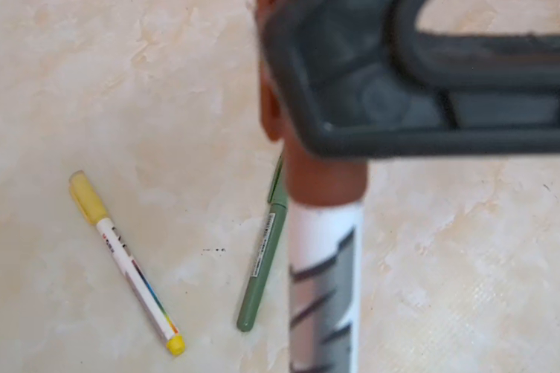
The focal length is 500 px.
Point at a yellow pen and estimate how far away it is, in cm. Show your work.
Location: (84, 193)
Edge pixels: (72, 175), (182, 351)
Apparent size = √((182 − 72)² + (351 − 175)²) = 208 px
Real size ≈ 14.0 cm
Distance from the camera = focal length × real size / apparent size = 500 × 14.0 / 208 = 33.7 cm
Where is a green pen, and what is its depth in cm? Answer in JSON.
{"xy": [267, 255], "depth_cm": 32.4}
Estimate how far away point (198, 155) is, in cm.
37.1
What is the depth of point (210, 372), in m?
0.295
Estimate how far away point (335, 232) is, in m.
0.065
